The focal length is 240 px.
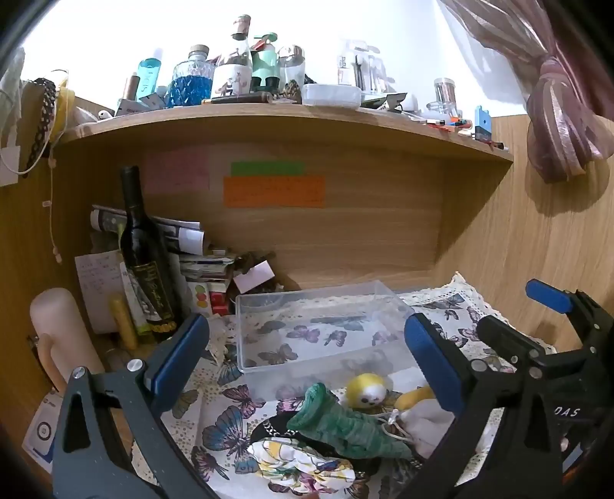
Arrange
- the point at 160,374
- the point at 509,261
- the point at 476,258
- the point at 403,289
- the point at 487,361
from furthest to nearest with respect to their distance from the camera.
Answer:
the point at 403,289, the point at 476,258, the point at 509,261, the point at 487,361, the point at 160,374

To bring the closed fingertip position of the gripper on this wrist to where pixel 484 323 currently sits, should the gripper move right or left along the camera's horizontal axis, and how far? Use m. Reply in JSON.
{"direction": "right", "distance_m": 0.115}

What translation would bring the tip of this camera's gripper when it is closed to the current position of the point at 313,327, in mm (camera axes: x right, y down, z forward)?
(12, 109, 273)

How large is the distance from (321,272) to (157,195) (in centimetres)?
39.7

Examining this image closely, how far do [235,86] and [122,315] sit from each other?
375 mm

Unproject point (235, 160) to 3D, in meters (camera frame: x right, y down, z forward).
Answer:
(-0.139, -0.171, 0.424)

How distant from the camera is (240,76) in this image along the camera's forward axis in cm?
22.6

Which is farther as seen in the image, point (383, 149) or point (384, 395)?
point (383, 149)

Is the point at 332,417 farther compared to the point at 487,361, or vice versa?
the point at 487,361

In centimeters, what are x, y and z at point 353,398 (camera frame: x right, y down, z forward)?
(5.5, 17.6, 23.0)

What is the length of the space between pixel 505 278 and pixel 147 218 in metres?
0.631

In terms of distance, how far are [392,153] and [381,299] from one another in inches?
12.47

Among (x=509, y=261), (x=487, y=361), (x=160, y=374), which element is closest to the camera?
(x=160, y=374)

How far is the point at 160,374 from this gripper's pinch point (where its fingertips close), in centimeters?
8.6

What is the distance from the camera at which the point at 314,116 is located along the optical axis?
0.751 ft

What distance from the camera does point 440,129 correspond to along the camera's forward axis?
10.09 inches

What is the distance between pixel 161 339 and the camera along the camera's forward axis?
0.299m

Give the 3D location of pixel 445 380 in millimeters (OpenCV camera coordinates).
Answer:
(50, 48, 64)

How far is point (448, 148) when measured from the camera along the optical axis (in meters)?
0.319

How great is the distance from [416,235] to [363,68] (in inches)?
16.24

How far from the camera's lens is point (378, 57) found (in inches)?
14.48

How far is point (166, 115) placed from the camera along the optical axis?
0.195 metres

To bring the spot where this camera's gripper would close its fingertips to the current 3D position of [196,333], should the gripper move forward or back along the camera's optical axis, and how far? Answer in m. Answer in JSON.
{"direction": "back", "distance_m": 0.041}

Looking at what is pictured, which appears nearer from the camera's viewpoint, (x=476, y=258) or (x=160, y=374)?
(x=160, y=374)

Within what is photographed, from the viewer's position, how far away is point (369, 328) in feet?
1.319

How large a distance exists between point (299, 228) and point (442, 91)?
472 millimetres

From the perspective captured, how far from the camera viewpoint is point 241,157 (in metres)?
0.424
